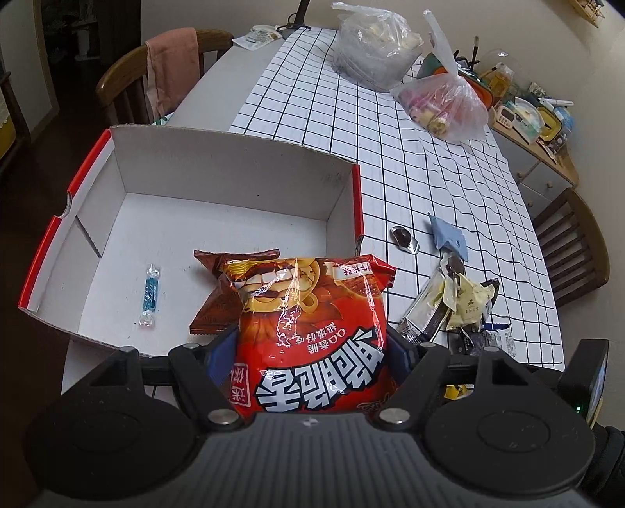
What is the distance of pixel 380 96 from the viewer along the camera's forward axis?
611 millimetres

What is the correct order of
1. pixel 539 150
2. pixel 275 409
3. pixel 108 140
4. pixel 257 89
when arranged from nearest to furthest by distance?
pixel 275 409
pixel 108 140
pixel 257 89
pixel 539 150

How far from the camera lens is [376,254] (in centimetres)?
37.7

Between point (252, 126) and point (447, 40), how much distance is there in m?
0.433

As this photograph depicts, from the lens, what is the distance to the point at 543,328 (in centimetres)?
40.0

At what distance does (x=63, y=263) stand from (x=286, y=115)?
42.5cm

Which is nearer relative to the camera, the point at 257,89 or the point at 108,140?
the point at 108,140

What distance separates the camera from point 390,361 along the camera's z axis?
12.1cm

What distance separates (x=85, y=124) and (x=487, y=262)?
205.2 centimetres

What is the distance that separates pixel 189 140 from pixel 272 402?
0.263 meters

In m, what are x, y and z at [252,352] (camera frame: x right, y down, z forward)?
(-0.025, 0.040, 0.122)

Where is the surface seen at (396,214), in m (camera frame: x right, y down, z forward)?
(0.130, -0.069, 0.424)

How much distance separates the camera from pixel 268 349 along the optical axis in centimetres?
12.2

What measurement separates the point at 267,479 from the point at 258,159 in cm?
29.3

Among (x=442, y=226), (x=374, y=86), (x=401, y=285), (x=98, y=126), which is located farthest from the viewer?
(x=98, y=126)

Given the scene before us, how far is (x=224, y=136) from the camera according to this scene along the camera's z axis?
0.876ft

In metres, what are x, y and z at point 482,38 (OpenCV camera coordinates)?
(0.636, -0.816, 0.693)

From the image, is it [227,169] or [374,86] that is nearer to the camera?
[227,169]

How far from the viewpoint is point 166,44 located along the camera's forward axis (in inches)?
20.30

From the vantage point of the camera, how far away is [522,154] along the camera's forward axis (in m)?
0.779

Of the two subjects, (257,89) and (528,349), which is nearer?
(528,349)

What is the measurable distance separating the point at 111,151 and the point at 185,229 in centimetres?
13.1

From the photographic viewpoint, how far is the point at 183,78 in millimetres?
623
